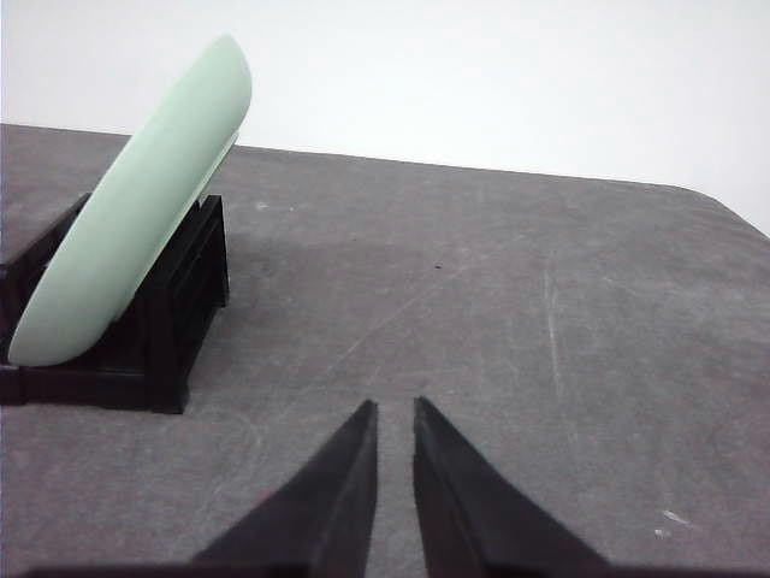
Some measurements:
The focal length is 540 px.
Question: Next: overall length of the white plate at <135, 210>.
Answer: It's 17.3 cm long.

